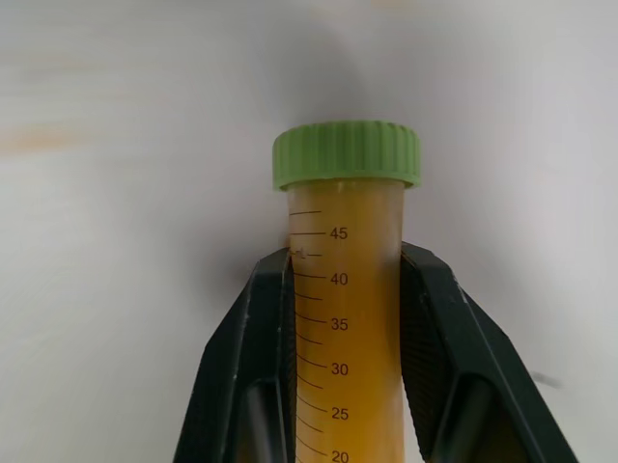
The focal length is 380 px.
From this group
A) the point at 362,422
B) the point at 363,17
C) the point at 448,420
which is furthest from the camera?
the point at 363,17

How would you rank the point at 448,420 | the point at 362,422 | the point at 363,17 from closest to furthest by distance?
1. the point at 448,420
2. the point at 362,422
3. the point at 363,17

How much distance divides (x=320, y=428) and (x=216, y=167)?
2.79 inches

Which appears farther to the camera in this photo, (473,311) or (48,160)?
(48,160)

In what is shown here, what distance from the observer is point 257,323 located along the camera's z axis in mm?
66

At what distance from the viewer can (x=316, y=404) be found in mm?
85

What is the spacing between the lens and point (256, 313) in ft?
0.223

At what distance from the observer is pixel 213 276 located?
0.340ft

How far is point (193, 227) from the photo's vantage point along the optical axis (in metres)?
0.103

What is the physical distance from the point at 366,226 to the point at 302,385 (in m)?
0.039

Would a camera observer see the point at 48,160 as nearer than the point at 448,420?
No

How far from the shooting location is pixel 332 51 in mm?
111

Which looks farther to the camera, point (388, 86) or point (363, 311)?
point (388, 86)

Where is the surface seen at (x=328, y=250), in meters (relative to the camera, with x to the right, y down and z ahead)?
(0.005, 0.004, 0.081)

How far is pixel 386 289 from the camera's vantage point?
0.082 metres

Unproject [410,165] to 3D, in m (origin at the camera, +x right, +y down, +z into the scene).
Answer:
(0.023, -0.014, 0.083)

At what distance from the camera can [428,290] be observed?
0.071 meters

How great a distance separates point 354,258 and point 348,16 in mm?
76

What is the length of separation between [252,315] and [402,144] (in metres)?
0.046

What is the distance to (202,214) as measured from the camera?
0.341ft

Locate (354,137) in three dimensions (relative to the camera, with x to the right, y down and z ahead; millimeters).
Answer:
(10, -19, 77)

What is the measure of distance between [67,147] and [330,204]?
0.070 m

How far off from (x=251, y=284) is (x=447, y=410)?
4.1cm
